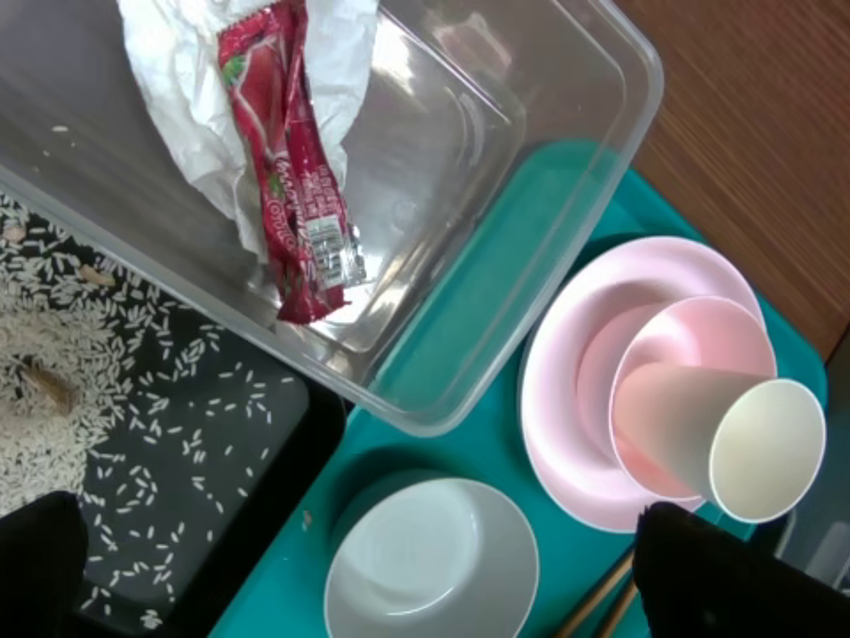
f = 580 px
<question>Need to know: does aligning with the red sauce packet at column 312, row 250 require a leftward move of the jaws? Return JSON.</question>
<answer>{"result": true}</answer>
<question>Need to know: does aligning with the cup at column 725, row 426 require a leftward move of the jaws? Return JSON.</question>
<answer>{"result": false}</answer>
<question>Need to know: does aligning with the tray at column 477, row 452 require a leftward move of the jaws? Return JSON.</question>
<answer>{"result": false}</answer>
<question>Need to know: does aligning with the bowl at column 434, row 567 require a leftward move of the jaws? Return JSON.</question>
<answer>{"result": false}</answer>
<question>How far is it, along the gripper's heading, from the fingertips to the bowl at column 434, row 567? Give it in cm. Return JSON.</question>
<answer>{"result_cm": 17.4}</answer>
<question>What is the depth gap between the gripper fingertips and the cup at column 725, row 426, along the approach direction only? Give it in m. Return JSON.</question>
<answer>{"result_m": 0.159}</answer>
